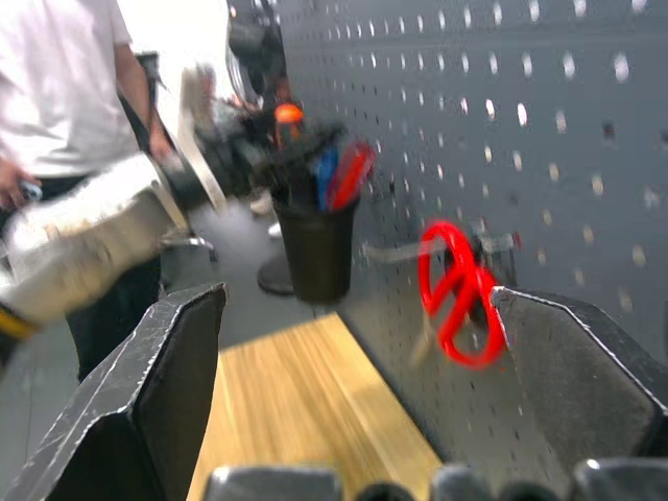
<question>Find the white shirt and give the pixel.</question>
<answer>[63, 85]</answer>
